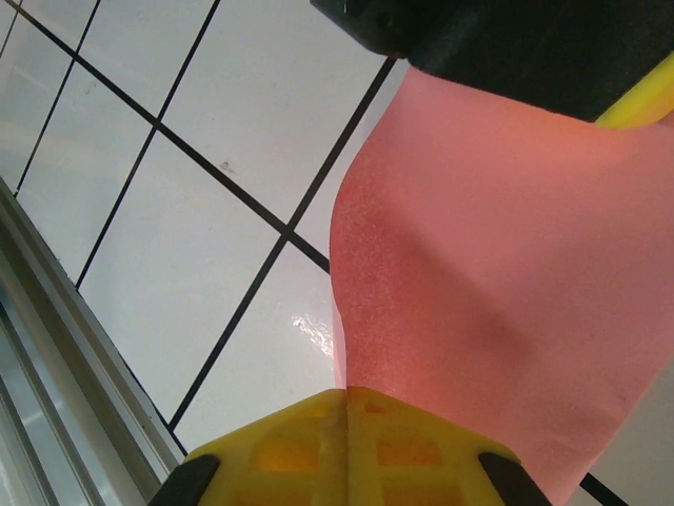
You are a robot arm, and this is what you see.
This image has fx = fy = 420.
1. From the camera, how far is the spot at (x=569, y=265)? Roughly is fine. Write numbers in words.
eleven centimetres
2. Next, the distance between the spot at (x=392, y=83) and the spot at (x=314, y=144). Roughly is fine. Write numbers in words.
three centimetres
3. Please give distance of the spot at (x=282, y=195) from the spot at (x=230, y=413). Roughly is fine. Write numbers in words.
nine centimetres
4. How far is the spot at (x=314, y=244) from the spot at (x=672, y=171)? Roughly is fine. Write numbers in words.
ten centimetres
5. From where the camera stands, is the spot at (x=672, y=171) or the spot at (x=282, y=195) closer?
the spot at (x=672, y=171)
